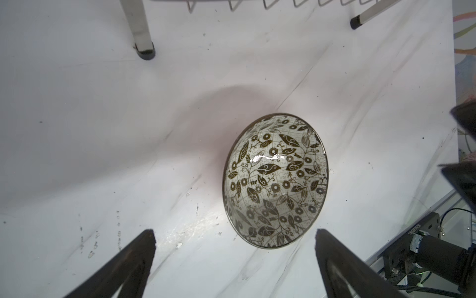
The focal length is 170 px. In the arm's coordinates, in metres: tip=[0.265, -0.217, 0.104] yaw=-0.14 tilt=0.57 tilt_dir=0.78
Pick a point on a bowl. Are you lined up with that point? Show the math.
Bowl: pixel (275, 180)
Going straight down, the gripper lands at: (201, 191)
Offset right in the image ~ 0.091 m
Offset up in the image ~ 0.005 m
Image right, in the arm's axes = (cos(yaw), sin(yaw)) = (cos(-0.14), sin(-0.14)) = (0.990, -0.140)
Image up, in the arm's axes = (-sin(yaw), cos(yaw)) = (0.140, 0.990)
Move = offset right * image right + offset up * image up = 0.091 * (0.990, -0.140) + 0.005 * (0.140, 0.990) = (0.091, -0.008) m
Goal = tip + move = (0.265, -0.217) + (0.091, -0.008) = (0.356, -0.225) m
Distance to move = sqrt(0.091**2 + (-0.008)**2) = 0.091 m
Lined up (within 0.02 m)? 0.091 >= 0.02, so no
